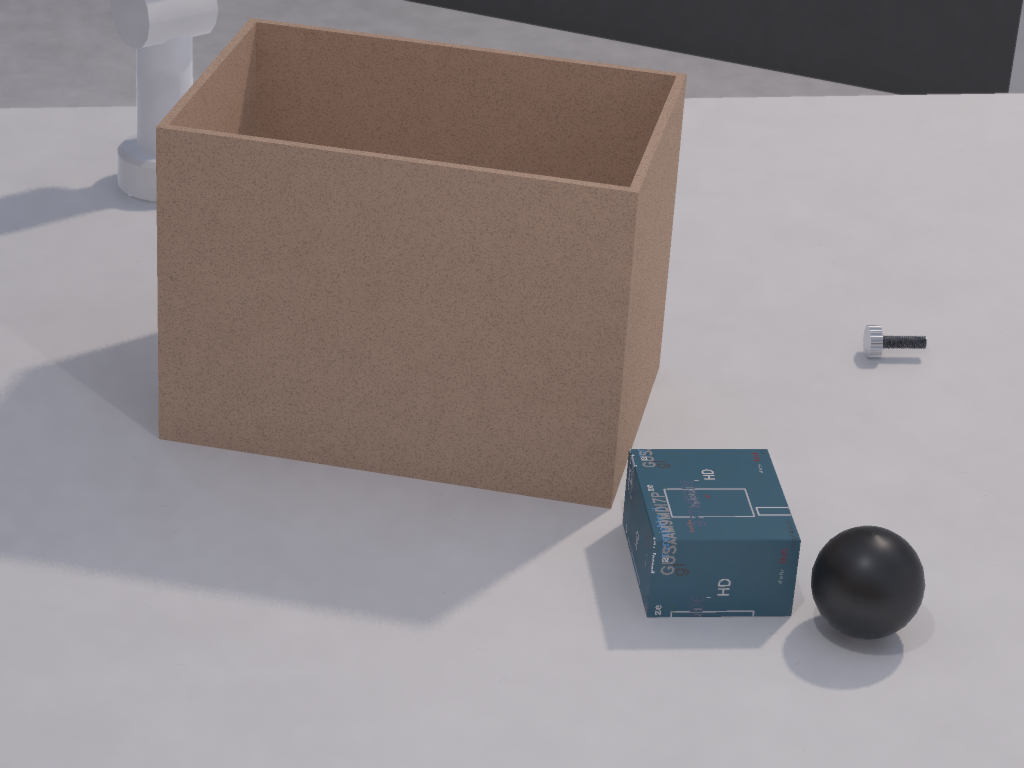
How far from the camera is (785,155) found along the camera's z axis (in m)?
2.17

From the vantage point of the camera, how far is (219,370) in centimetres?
166.6

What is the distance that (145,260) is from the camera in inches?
75.97

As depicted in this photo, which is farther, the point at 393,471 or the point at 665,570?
the point at 393,471

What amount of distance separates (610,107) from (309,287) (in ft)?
0.84

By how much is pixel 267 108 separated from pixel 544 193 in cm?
30.5

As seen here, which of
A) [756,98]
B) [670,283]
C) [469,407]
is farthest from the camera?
[756,98]

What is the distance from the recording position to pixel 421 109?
1.77m

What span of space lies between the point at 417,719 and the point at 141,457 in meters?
0.33

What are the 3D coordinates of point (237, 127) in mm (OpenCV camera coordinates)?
(-185, -173, 1753)

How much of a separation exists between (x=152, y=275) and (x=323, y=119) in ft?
0.69

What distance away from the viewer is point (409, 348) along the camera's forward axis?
1.63 metres

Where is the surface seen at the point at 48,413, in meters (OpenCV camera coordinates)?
(-0.306, 0.019, 1.721)

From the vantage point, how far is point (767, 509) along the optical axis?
1.56 metres

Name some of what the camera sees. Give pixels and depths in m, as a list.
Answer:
- box (710, 533): 1.530 m
- bolt (882, 342): 1.841 m

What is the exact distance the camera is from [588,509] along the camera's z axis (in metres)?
1.65

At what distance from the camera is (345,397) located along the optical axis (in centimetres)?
165.6

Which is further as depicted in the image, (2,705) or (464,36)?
(464,36)
